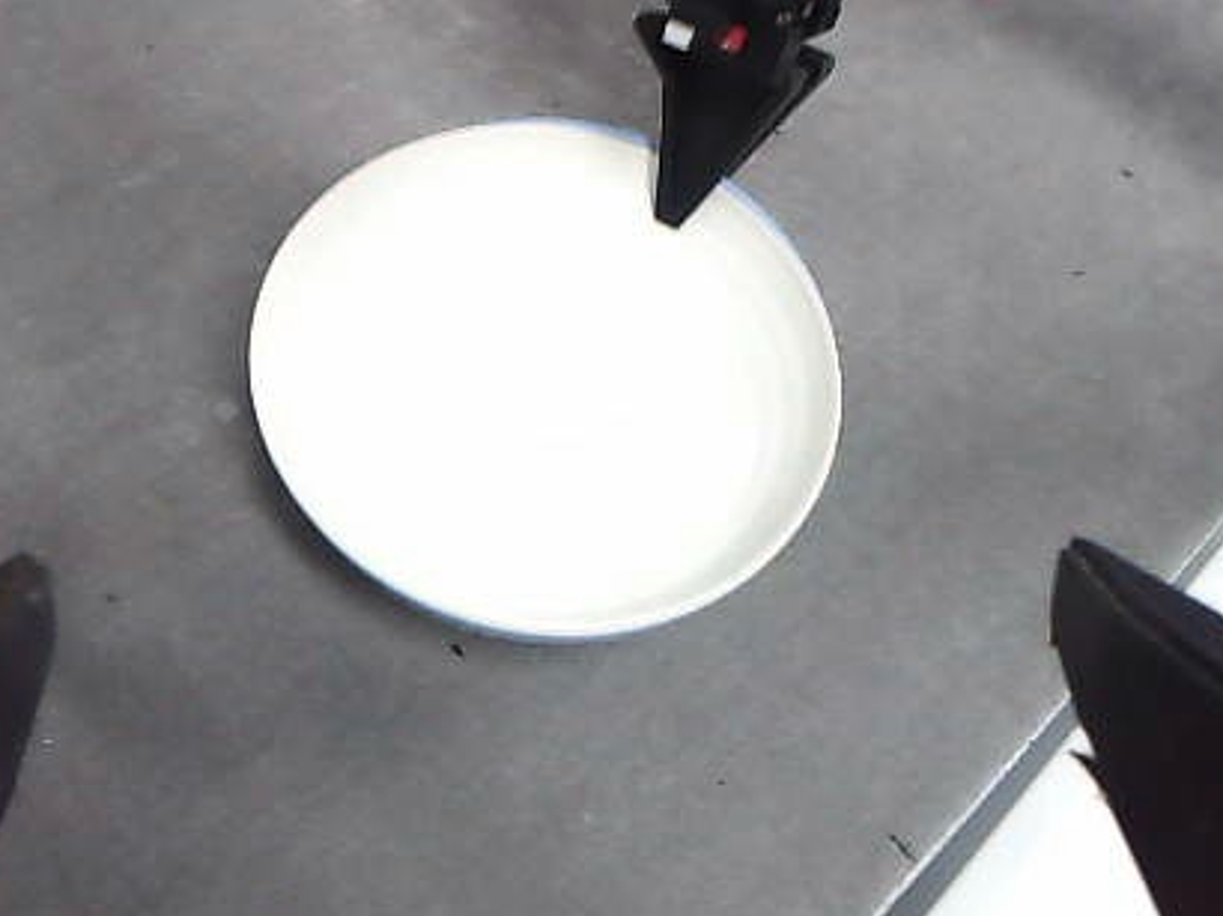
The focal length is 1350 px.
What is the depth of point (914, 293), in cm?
58.0
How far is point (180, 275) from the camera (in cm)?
57.0
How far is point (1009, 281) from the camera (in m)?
0.589
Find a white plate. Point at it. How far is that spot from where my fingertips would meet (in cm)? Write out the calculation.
Where the fingertips would meet: pixel (570, 586), depth: about 12.3 cm
White plate: pixel (553, 410), depth: about 50.6 cm
Forward = object depth - fingertip depth = 50.6 - 12.3 = 38.3 cm
Right of the fingertips: about -0.4 cm
Down from the fingertips: about 2.6 cm
Straight-line distance = sqrt(forward^2 + right^2 + down^2) = sqrt(38.3^2 + (-0.4)^2 + 2.6^2) = 38.4 cm
